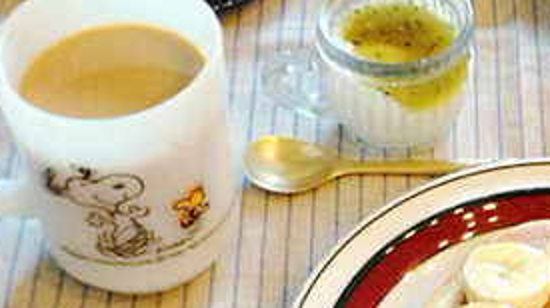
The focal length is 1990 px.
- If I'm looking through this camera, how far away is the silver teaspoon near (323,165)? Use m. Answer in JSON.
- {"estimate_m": 0.768}
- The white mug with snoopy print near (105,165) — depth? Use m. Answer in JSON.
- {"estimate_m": 0.677}
